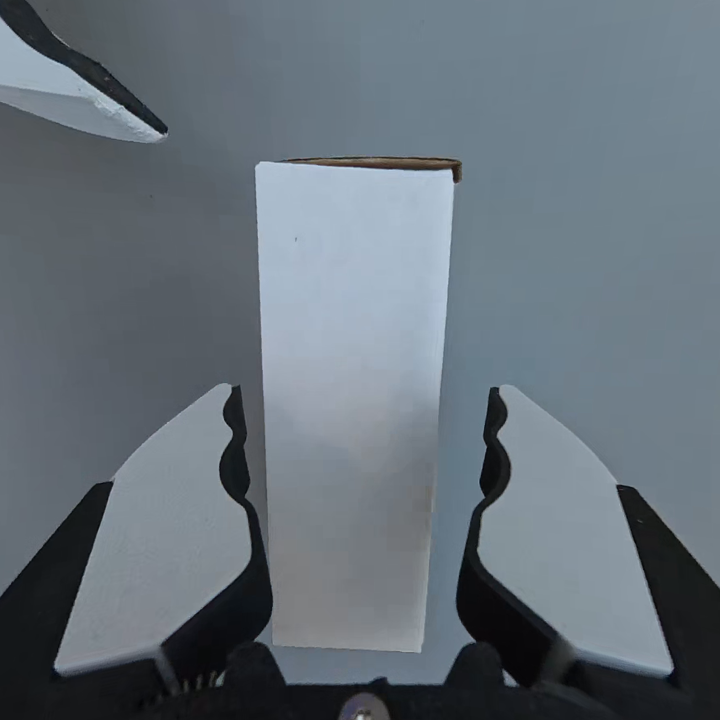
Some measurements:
z offset pixel [199, 64] from pixel [200, 681]: 160 millimetres
pixel [522, 265] range from camera: 225 millimetres
range to pixel [661, 609]: 61 millimetres
viewer distance to pixel [122, 37]: 223 millimetres
distance between pixel [522, 265] and pixel [122, 37]: 212 millimetres
depth of pixel [10, 272]: 240 millimetres
distance camera to pixel [438, 139]: 221 millimetres
